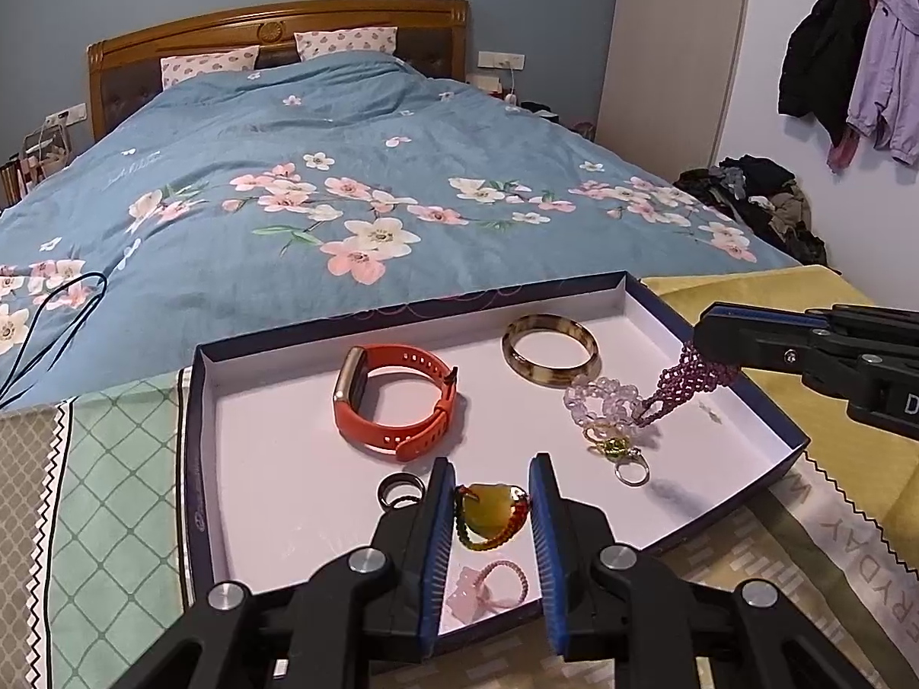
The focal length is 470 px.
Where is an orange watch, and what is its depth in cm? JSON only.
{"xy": [410, 442], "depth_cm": 21.6}
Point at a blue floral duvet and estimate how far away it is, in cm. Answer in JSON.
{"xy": [346, 222], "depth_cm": 55.7}
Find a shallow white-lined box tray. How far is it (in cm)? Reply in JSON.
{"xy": [279, 493], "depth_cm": 20.1}
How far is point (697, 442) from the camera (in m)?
0.254
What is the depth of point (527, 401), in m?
0.268
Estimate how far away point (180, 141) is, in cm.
86.6
